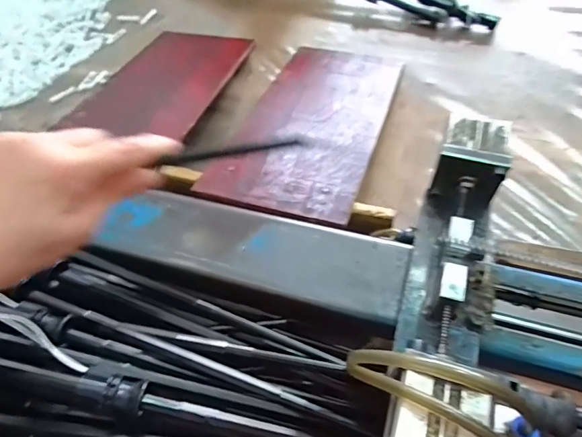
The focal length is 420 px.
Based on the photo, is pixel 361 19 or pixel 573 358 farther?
pixel 361 19

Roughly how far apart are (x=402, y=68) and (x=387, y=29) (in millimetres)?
144

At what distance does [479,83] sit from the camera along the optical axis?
23.94 inches

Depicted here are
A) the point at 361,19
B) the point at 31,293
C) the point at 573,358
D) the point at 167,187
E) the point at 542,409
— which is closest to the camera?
the point at 542,409

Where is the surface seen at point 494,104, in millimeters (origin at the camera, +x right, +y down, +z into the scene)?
(281, -157, 583)

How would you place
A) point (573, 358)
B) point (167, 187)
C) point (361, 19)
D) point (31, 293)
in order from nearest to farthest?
point (573, 358) → point (31, 293) → point (167, 187) → point (361, 19)

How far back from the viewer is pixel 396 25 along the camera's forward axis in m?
0.719

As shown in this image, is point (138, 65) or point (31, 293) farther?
point (138, 65)

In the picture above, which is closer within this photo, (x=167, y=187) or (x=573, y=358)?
(x=573, y=358)

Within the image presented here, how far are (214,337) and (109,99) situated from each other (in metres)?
0.377

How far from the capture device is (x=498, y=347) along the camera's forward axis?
0.334m

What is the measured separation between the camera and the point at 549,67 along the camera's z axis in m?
0.627

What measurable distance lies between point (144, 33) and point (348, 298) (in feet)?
2.106

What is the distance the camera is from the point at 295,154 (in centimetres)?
48.8

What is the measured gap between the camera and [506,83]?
0.605 metres

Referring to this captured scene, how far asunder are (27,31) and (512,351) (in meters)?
0.867

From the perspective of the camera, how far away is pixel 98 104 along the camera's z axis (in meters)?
0.554

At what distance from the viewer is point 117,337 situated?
35.4 centimetres

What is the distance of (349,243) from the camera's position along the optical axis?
390mm

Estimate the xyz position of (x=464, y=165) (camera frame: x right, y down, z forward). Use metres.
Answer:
(0.149, -0.046, 0.362)

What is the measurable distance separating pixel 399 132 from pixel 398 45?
0.197 m

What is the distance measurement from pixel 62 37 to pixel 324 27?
0.457m

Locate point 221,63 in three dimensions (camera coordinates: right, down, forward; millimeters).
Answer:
(-110, -245, 669)
